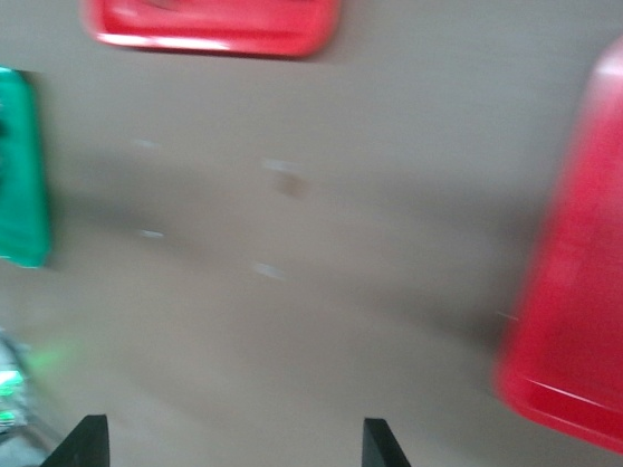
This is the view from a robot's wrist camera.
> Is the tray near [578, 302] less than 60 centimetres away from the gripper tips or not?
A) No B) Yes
B
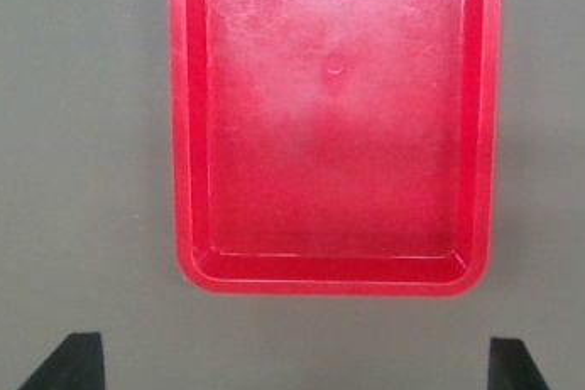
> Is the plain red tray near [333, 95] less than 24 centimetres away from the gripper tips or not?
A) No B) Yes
A
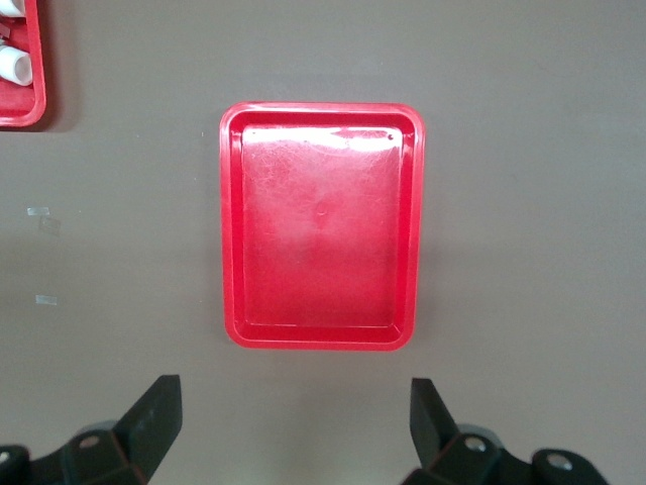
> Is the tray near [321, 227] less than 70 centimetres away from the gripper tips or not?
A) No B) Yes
B
